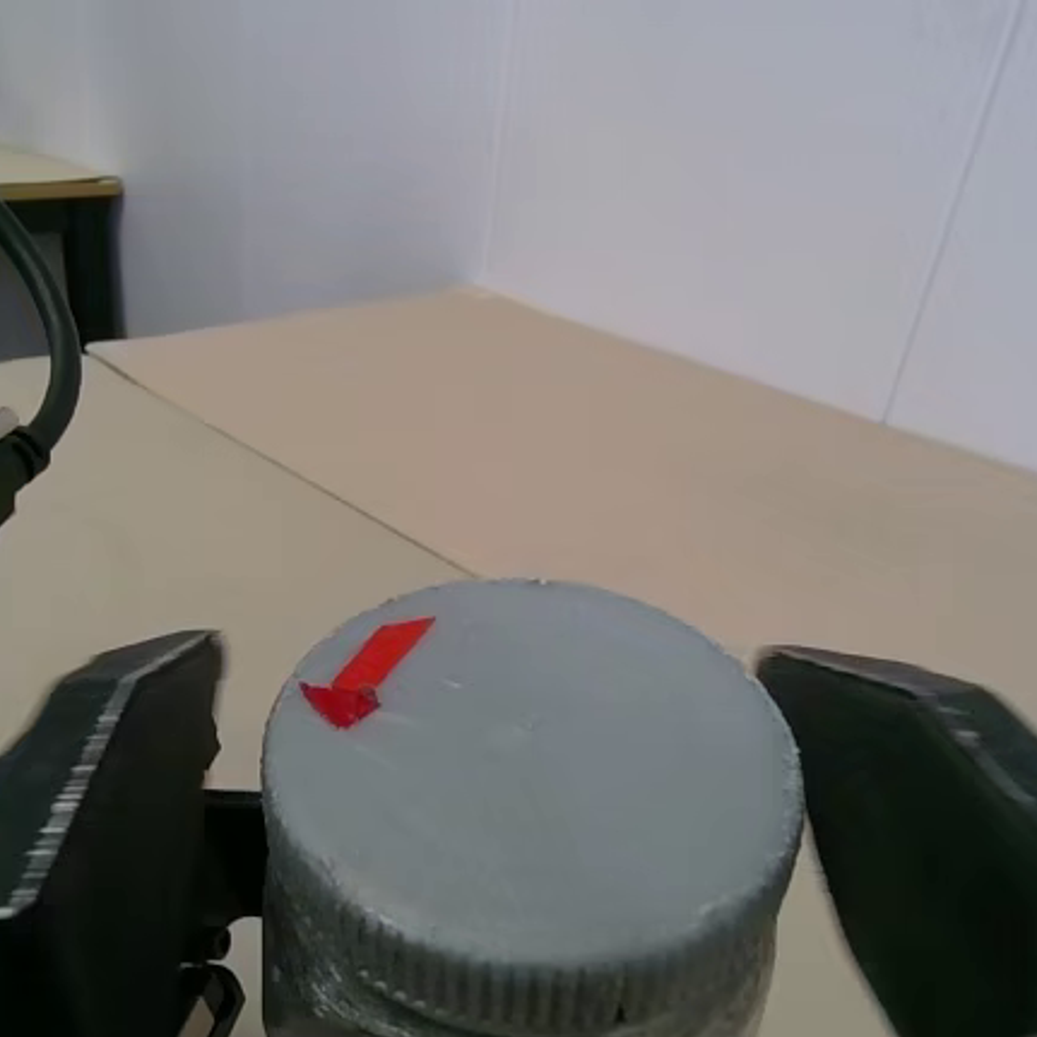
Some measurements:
The real-world width of the grey ribbed lid is close to 43 mm.
The camera is separated from the grey ribbed lid by 71 mm.
